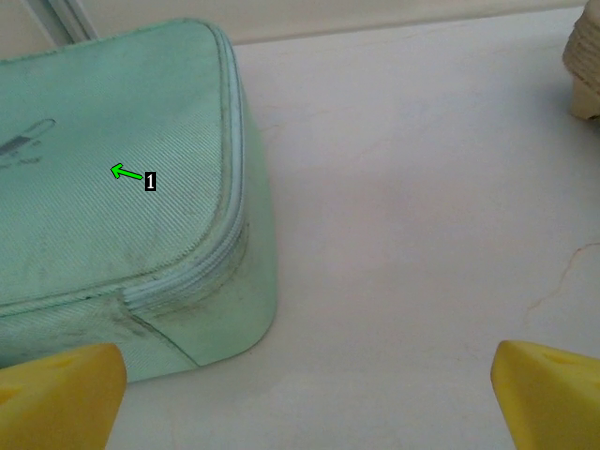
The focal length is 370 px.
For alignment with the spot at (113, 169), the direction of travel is left.
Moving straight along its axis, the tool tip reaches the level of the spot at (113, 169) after 10.2 cm.
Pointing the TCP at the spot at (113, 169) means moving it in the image up.
